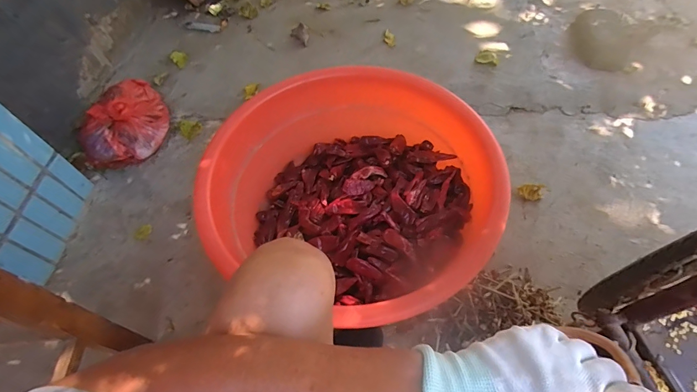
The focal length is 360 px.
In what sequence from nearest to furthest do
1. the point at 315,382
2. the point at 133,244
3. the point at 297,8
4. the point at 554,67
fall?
the point at 315,382 → the point at 133,244 → the point at 554,67 → the point at 297,8

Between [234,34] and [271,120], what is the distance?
575 mm

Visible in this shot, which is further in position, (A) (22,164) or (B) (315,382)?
(A) (22,164)

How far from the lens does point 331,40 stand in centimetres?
117.3

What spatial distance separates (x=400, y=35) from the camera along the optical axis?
1.159 metres

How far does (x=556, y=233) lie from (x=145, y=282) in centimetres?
94.9

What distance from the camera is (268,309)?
31.0cm

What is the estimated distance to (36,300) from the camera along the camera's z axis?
1.558 feet

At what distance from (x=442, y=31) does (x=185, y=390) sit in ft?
3.876

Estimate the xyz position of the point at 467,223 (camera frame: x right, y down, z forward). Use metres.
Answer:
(0.238, 0.056, 0.721)

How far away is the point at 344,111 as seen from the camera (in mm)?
906

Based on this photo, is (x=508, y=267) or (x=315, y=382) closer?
(x=315, y=382)

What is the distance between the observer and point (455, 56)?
3.535 ft

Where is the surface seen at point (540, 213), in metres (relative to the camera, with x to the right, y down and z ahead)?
(0.461, 0.043, 0.863)

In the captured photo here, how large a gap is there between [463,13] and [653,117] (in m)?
0.635

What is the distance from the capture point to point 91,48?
3.318ft

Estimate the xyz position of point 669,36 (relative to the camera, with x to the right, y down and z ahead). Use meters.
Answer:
(1.016, -0.505, 1.139)

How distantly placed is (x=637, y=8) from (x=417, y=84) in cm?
99.3

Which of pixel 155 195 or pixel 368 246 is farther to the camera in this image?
pixel 155 195

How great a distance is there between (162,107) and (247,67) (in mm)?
271

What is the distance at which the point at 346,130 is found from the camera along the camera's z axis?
94.0cm

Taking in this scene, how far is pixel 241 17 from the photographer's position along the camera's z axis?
1.248m

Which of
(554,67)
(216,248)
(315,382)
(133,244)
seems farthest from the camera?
(554,67)
